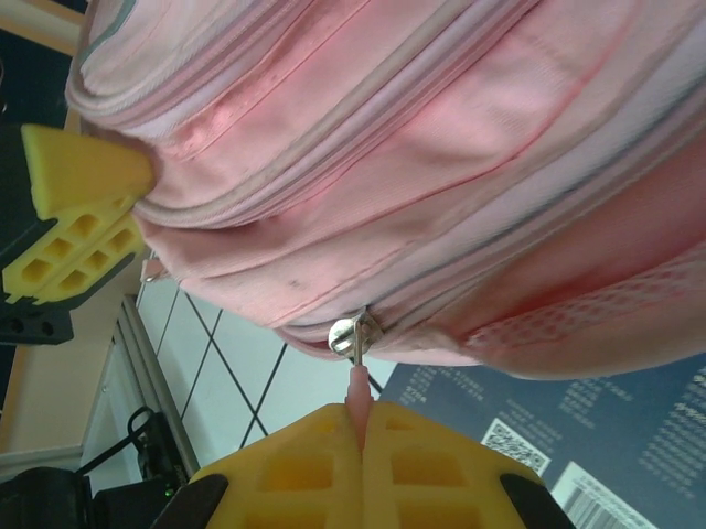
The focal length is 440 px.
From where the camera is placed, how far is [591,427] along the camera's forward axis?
6.05 inches

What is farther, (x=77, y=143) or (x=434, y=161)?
(x=77, y=143)

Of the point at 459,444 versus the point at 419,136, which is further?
the point at 419,136

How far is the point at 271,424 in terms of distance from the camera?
12.32 inches

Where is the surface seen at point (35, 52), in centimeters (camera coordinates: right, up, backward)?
(-31.8, 21.8, -43.4)

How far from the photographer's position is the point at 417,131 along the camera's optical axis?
0.12 m

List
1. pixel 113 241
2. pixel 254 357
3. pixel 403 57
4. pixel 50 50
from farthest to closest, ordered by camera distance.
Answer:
1. pixel 50 50
2. pixel 254 357
3. pixel 113 241
4. pixel 403 57

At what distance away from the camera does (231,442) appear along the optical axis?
0.35 m

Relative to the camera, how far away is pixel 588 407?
155mm

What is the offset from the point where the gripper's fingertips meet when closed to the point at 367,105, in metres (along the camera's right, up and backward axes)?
(0.002, 0.079, -0.024)

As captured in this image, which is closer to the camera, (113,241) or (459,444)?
(459,444)

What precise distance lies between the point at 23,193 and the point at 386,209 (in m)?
0.12

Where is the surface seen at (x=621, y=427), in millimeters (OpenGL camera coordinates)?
(92, -54, -147)

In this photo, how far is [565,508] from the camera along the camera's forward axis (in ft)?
0.52

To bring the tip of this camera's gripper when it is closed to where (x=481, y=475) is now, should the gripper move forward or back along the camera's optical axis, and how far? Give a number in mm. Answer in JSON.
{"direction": "back", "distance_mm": 31}

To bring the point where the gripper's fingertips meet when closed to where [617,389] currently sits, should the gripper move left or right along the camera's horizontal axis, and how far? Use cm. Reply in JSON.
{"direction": "right", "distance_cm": 9.0}

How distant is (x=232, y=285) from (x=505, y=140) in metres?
0.09

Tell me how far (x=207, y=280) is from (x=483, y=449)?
0.331 feet

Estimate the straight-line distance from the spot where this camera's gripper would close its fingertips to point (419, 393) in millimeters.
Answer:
116

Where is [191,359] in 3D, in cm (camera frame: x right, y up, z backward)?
(-15.8, -8.9, -42.6)

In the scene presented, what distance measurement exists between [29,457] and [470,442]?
78.5 cm

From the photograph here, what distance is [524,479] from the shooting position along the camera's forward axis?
0.200 ft

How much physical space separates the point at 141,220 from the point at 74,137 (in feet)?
0.12

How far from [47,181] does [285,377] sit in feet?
0.67

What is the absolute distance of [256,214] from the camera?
0.445 feet

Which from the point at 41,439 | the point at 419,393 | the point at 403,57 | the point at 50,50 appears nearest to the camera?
the point at 403,57

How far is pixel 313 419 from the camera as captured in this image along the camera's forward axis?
3.22 inches
